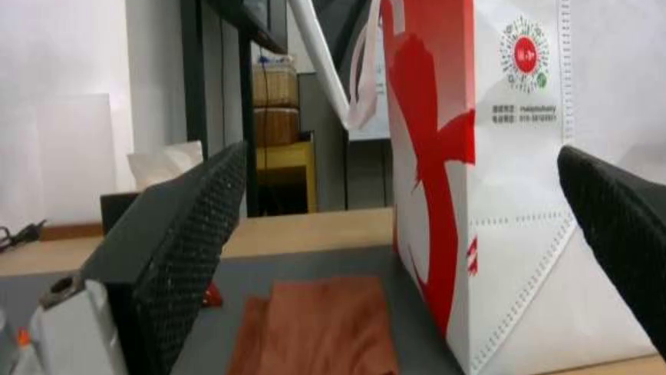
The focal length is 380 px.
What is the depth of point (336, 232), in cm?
73.7
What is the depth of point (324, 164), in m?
2.744
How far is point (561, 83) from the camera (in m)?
0.304
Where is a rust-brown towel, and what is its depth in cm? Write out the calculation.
Position in the image: (318, 336)
Edges: (235, 345), (390, 333)
Span in the image = √((390 − 235)² + (345 − 333)²) = 155 px
Actual span ≈ 14.3 cm
Depth = focal length × actual span / span in the image = 380 × 14.3 / 155 = 35.1 cm
